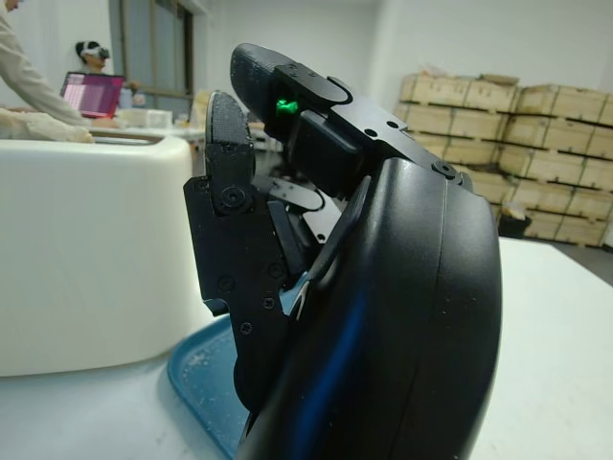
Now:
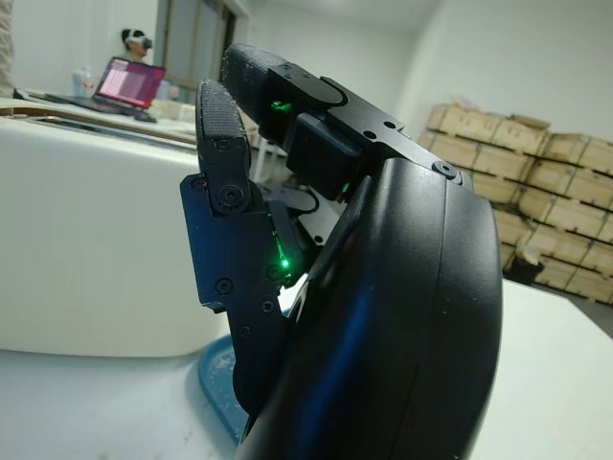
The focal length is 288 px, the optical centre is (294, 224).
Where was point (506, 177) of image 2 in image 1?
[483, 138]
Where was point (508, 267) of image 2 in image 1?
[496, 226]
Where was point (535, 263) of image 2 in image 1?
[522, 217]
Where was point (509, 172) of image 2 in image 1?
[485, 132]
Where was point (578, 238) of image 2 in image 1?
[561, 187]
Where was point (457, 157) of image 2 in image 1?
[433, 125]
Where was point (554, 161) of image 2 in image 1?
[527, 115]
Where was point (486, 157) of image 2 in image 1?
[461, 121]
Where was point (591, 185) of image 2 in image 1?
[566, 133]
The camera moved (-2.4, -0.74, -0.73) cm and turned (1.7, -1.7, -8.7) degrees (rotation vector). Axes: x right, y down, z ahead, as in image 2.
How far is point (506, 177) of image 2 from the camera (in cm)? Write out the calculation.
Match in image 1: (483, 138)
Lens distortion: small
Corrected for the turn = (483, 138) rotated by (-1.7, 1.7, 8.7) degrees = (505, 176)
Disparity in x = 505 - 506 = -1 px, too small to triangulate
Depth: about 305.6 cm
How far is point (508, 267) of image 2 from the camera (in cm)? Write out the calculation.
Match in image 1: (496, 226)
Lens distortion: small
Corrected for the turn = (496, 226) rotated by (-1.7, 1.7, 8.7) degrees = (506, 267)
Disparity in x = 506 - 508 = -2 px, too small to triangulate
Depth: about 293.4 cm
